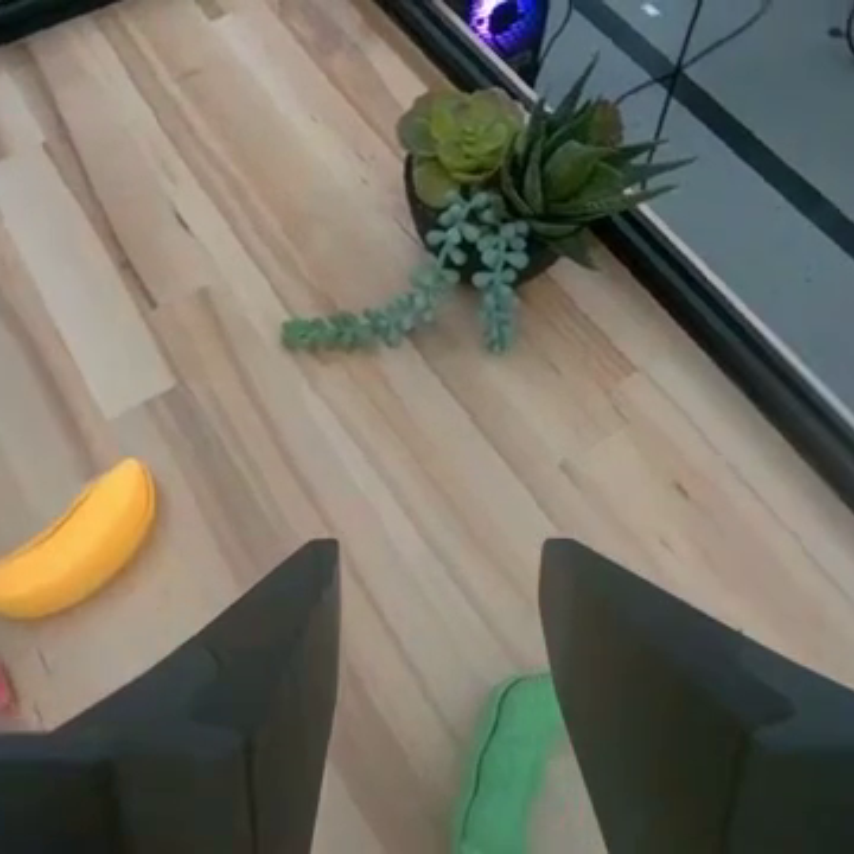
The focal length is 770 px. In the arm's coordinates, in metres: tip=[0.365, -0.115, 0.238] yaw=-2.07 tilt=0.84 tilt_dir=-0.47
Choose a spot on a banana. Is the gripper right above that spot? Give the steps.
Banana: at (60, 568)
Spot straight below the gripper: (424, 740)
Offset right in the picture ≈ -0.158 m
Offset up in the picture ≈ 0.068 m
Picture right, in the arm's axes = (cos(yaw), sin(yaw)) = (cos(-2.07), sin(-2.07)) = (-0.479, -0.878)
Picture up, in the arm's axes = (-sin(yaw), cos(yaw)) = (0.878, -0.479)
Move = offset right × picture right + offset up × picture up = -0.158 × (-0.479, -0.878) + 0.068 × (0.878, -0.479) = (0.135, 0.106) m
Goal = tip + move = (0.365, -0.115) + (0.135, 0.106) = (0.500, -0.009) m
Length of the move = √(0.135² + 0.106²) = 0.172 m
Lined up (within 0.02 m)? 0.172 ≥ 0.02, so no
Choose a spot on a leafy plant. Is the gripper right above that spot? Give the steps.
Leafy plant: at (456, 129)
Spot straight below the gripper: (424, 740)
Offset right in the picture ≈ 0.022 m
Offset up in the picture ≈ 0.276 m
Picture right, in the arm's axes = (cos(yaw), sin(yaw)) = (cos(-2.07), sin(-2.07)) = (-0.479, -0.878)
Picture up, in the arm's axes = (-sin(yaw), cos(yaw)) = (0.878, -0.479)
Move = offset right × picture right + offset up × picture up = 0.022 × (-0.479, -0.878) + 0.276 × (0.878, -0.479) = (0.232, -0.152) m
Goal = tip + move = (0.365, -0.115) + (0.232, -0.152) = (0.597, -0.267) m
Length of the move = √(0.232² + (-0.152)²) = 0.277 m
Lined up (within 0.02 m)? 0.277 ≥ 0.02, so no
